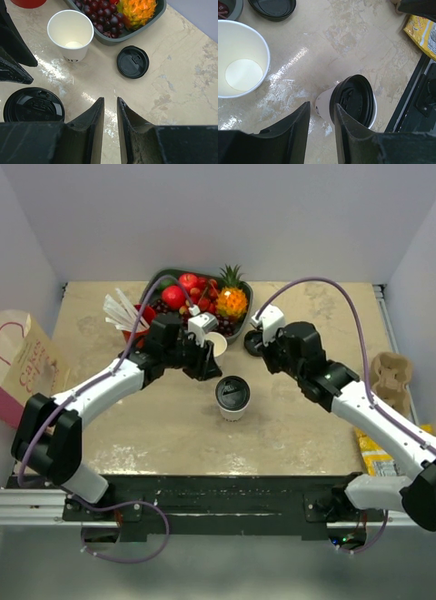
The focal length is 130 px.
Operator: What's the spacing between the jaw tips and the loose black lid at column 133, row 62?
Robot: Distance is 25.4 cm.
